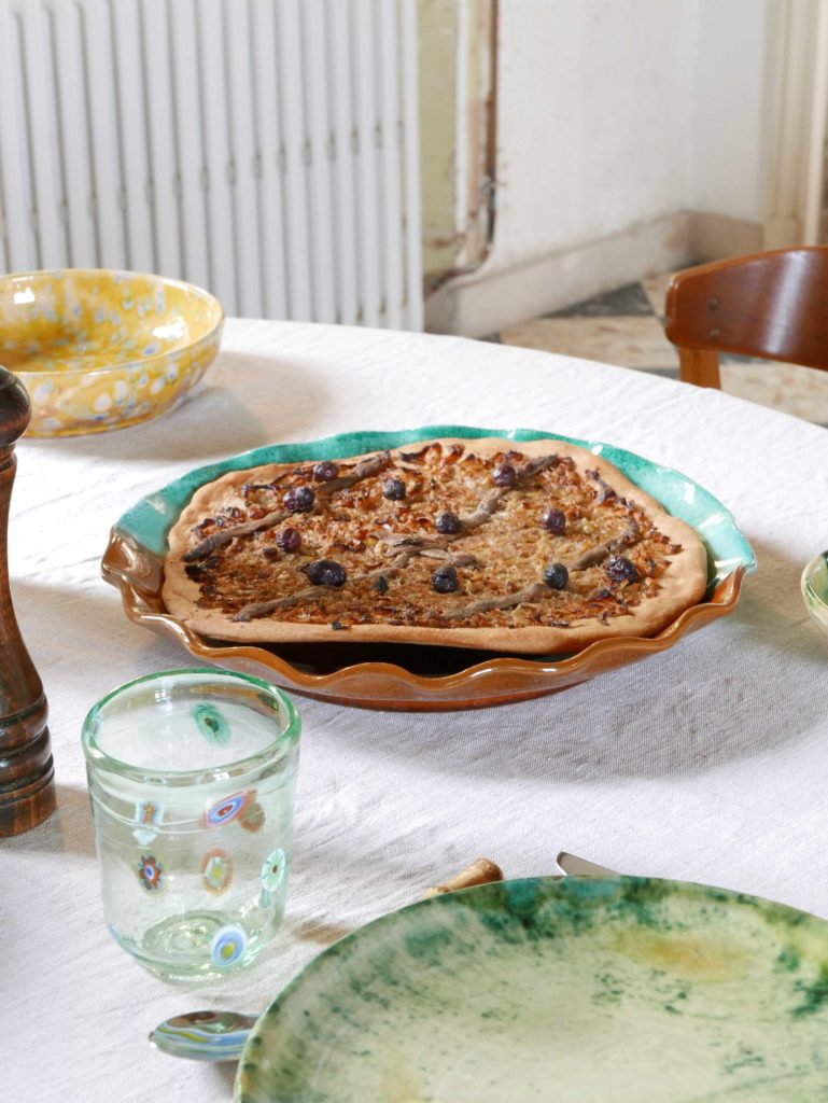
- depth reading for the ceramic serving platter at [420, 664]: 100.3 cm.
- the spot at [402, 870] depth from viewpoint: 88.5 cm.
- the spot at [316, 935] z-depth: 84.9 cm.
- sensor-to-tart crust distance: 108.7 cm.
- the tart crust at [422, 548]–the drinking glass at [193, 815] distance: 31.5 cm.
